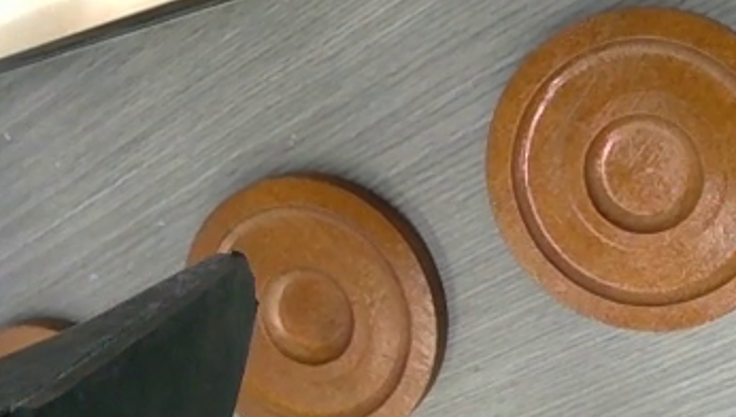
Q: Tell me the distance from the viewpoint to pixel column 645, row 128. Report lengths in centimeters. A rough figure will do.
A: Estimated at 29 centimeters.
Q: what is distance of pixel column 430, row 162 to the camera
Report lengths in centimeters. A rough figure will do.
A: Close to 34 centimeters.
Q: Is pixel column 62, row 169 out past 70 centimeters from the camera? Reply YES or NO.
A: NO
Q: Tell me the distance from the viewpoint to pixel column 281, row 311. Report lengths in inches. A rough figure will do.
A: The depth is 15 inches.
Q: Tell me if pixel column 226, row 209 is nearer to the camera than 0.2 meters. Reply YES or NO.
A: NO
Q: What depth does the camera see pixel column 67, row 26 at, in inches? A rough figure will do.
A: 15 inches from the camera.
